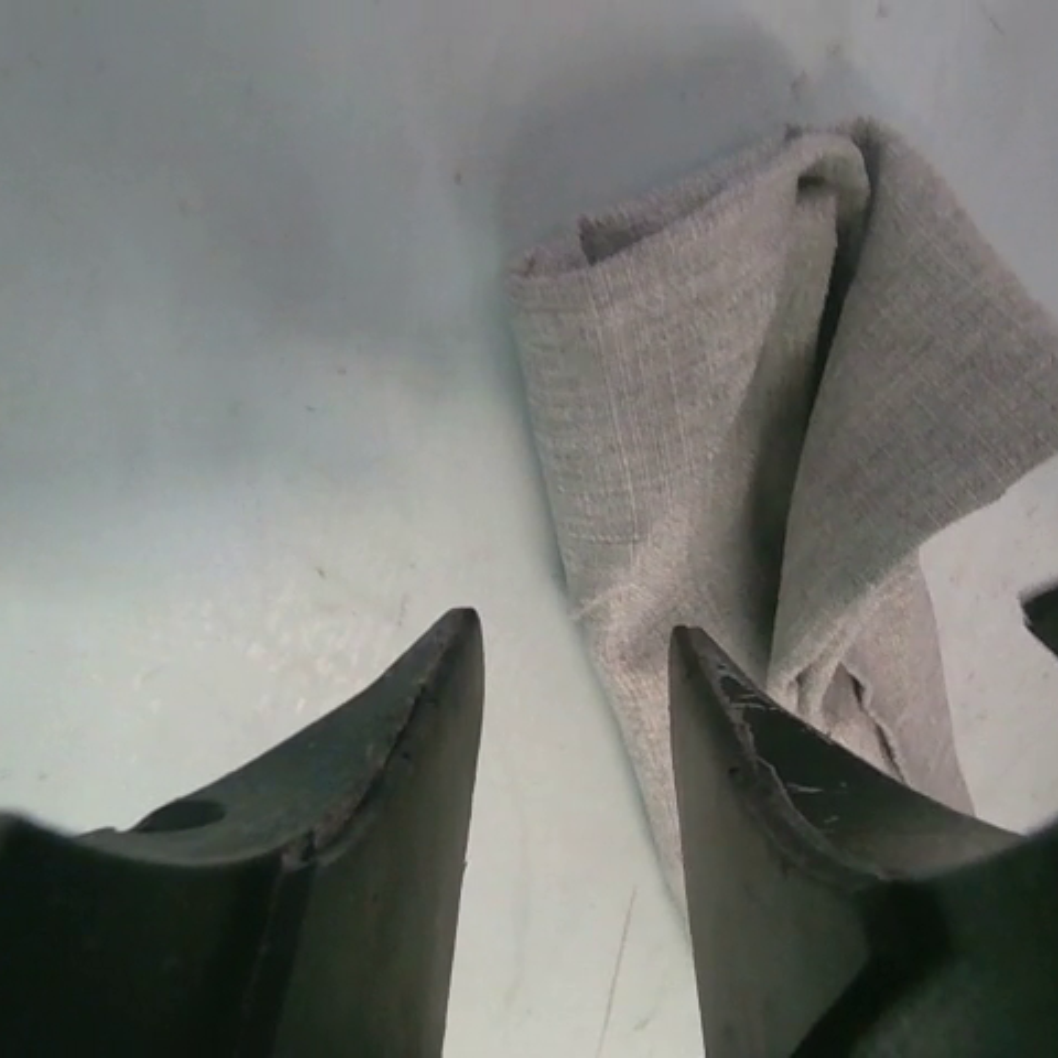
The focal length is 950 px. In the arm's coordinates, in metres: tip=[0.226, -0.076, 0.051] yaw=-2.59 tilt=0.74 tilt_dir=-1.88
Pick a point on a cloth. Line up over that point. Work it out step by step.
Cloth: pixel (805, 380)
Spot straight below the gripper: (438, 547)
Offset right in the picture ≈ 0.081 m
Offset up in the picture ≈ 0.024 m
Picture right, in the arm's axes = (cos(yaw), sin(yaw)) = (cos(-2.59), sin(-2.59)) = (-0.852, -0.524)
Picture up, in the arm's axes = (-sin(yaw), cos(yaw)) = (0.524, -0.852)
Move = offset right × picture right + offset up × picture up = 0.081 × (-0.852, -0.524) + 0.024 × (0.524, -0.852) = (-0.056, -0.063) m
Goal = tip + move = (0.226, -0.076) + (-0.056, -0.063) = (0.170, -0.139) m
Length of the move = √((-0.056)² + (-0.063)²) = 0.084 m
Lined up already (within 0.02 m)? 0.084 ≥ 0.02, so no
